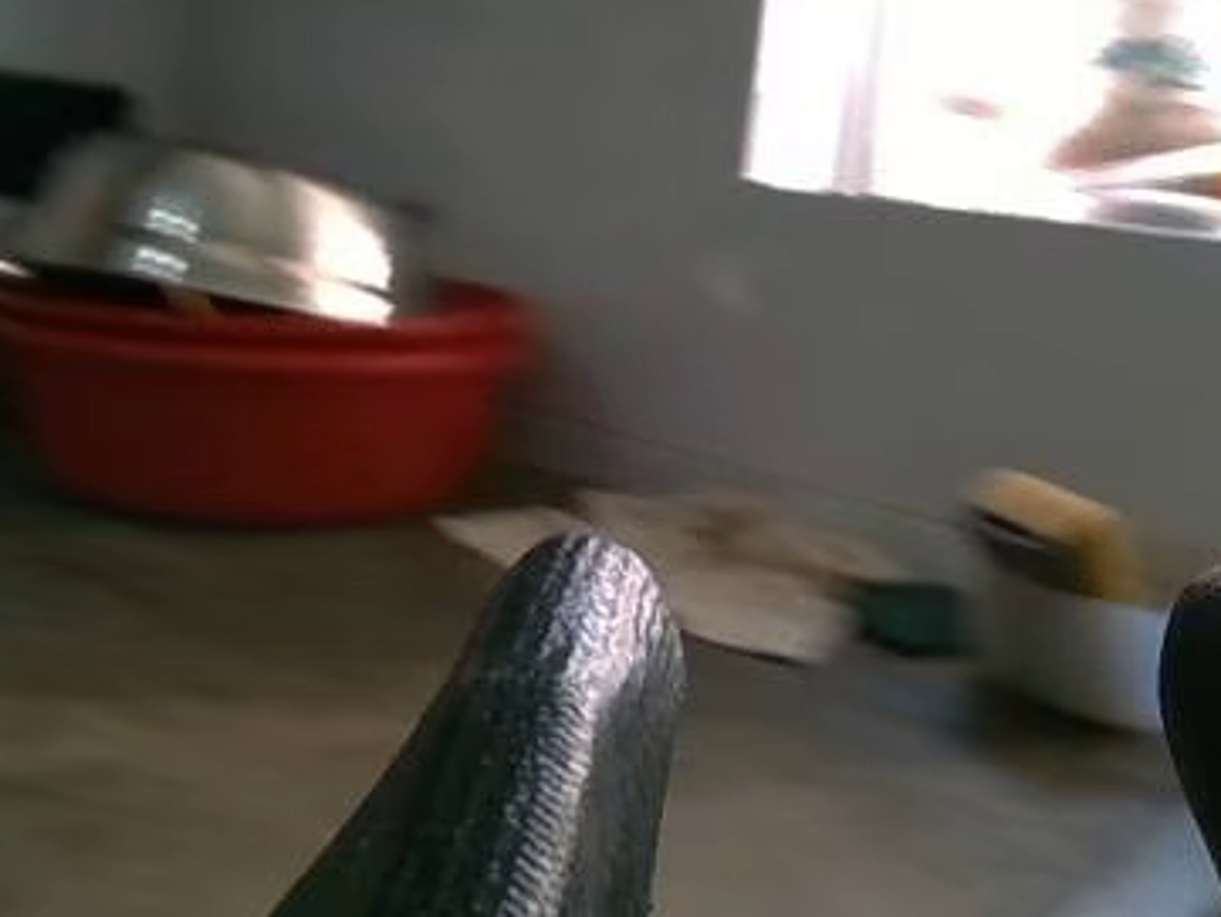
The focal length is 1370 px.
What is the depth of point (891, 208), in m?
0.740
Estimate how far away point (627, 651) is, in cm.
8.6
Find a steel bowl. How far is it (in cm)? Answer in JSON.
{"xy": [140, 208], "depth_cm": 69.9}
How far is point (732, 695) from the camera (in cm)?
53.5
